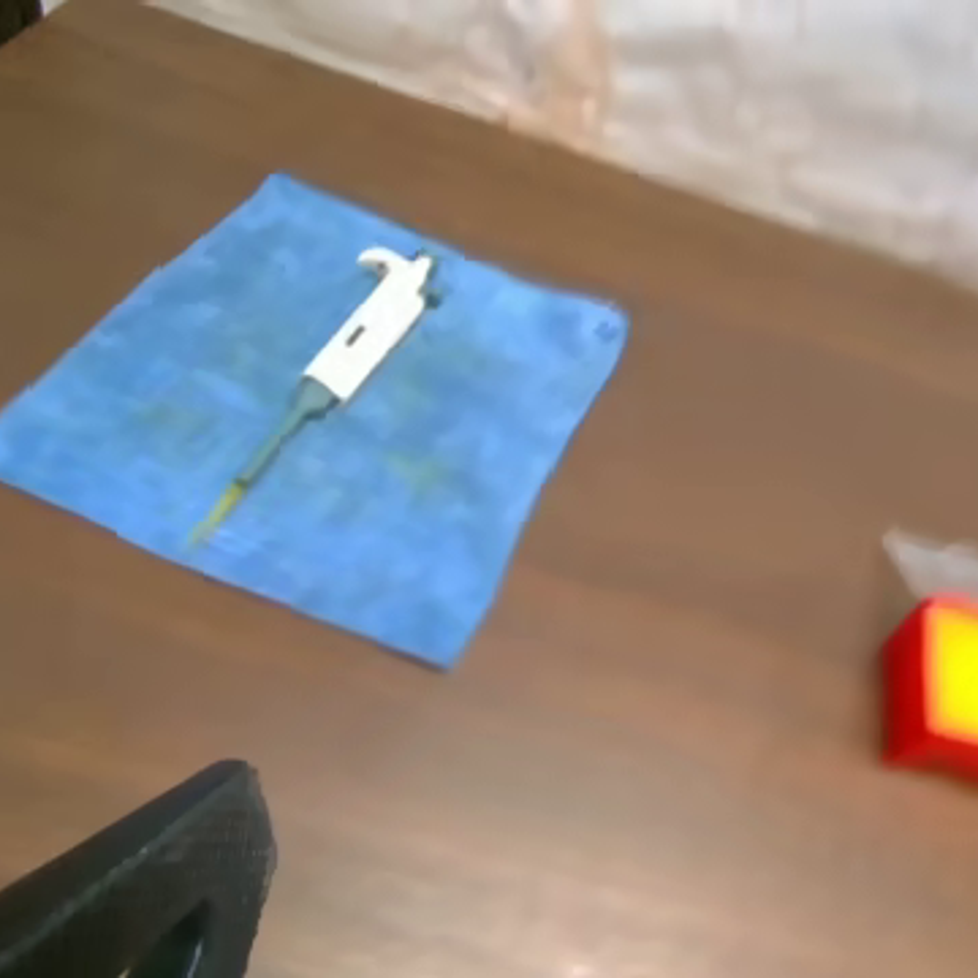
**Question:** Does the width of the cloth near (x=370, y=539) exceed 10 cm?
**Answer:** Yes

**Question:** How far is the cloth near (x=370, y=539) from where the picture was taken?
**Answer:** Maybe 51 cm.

